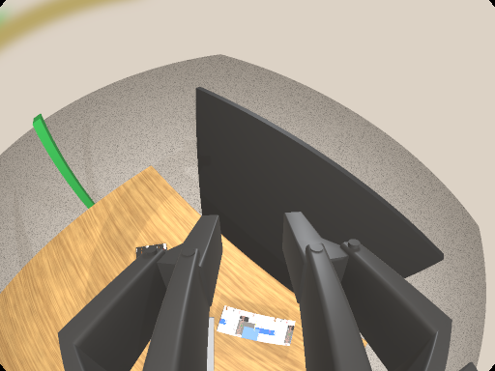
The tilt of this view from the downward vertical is 39 degrees.
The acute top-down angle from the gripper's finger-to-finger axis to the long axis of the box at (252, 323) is 16 degrees.
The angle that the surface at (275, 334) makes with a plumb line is 90 degrees.
